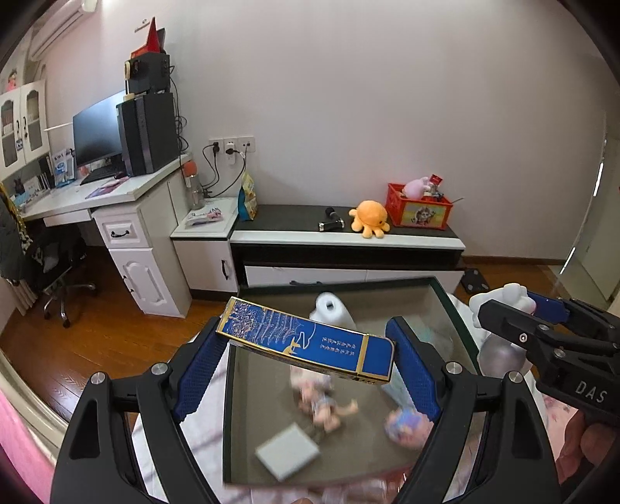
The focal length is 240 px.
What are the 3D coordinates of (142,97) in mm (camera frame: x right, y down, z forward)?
(-660, -642, 640)

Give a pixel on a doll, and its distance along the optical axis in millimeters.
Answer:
(329, 403), 194 millimeters

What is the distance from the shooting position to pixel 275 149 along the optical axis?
3.722ft

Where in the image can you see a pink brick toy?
[407, 423]

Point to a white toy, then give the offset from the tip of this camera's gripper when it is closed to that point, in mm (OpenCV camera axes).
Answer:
[329,310], offset (29, 28, 136)

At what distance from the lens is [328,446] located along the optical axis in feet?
0.60

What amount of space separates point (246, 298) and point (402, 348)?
235 mm

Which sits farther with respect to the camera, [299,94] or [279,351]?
[299,94]

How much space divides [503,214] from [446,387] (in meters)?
1.94

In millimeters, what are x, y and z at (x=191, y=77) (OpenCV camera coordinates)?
(-578, -906, 864)

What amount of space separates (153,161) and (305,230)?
2.539 feet

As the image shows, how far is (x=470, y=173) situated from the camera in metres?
1.17

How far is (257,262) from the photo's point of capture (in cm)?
110.0

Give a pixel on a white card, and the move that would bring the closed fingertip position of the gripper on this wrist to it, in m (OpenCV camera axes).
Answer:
(287, 456), offset (-0.015, 0.146, 0.028)

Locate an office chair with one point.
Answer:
(58, 268)

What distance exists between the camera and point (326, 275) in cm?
112.9

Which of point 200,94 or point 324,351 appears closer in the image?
point 324,351

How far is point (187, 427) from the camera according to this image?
18.4 cm

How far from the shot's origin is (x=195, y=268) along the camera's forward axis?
1106 millimetres

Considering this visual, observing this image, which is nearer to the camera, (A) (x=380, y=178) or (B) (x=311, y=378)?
(B) (x=311, y=378)

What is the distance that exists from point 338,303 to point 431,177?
125.2 cm

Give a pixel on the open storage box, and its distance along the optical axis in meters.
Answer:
(453,306), 0.263 meters

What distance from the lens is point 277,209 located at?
125.0cm
